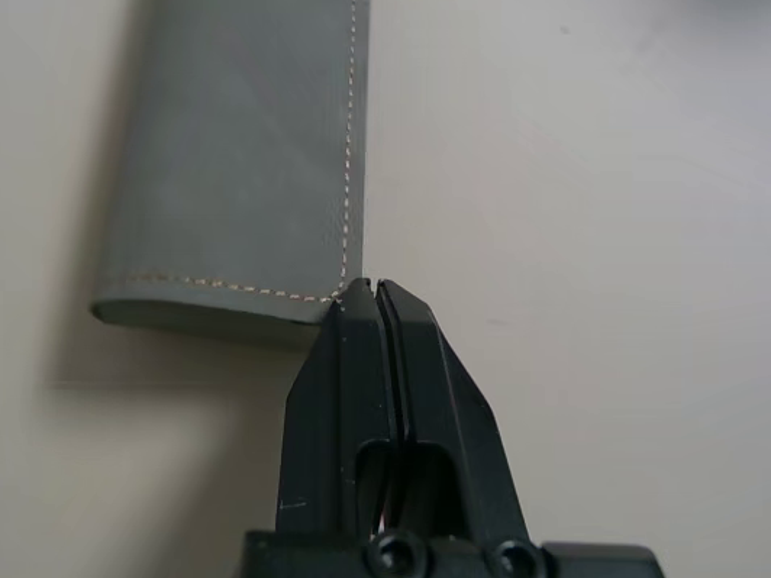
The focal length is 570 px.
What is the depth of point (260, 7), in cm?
14.5
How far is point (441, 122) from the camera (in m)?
0.194
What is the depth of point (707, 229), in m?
0.201
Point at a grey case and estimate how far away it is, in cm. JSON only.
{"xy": [236, 235], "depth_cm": 12.5}
